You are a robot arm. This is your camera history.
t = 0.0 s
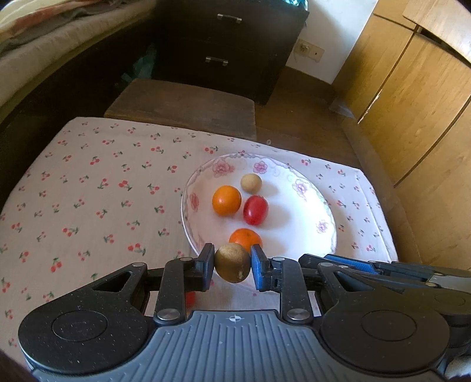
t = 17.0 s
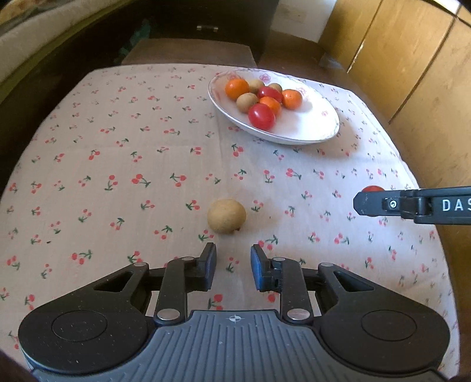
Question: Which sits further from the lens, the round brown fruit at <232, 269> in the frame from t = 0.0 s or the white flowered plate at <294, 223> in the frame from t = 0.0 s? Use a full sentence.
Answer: Between the white flowered plate at <294, 223> in the frame from t = 0.0 s and the round brown fruit at <232, 269> in the frame from t = 0.0 s, the more distant from the lens is the white flowered plate.

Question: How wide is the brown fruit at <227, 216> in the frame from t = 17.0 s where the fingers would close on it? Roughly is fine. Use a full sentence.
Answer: To fit around the brown fruit at <227, 216> in the frame from t = 17.0 s, the fingers should spread 31 mm.

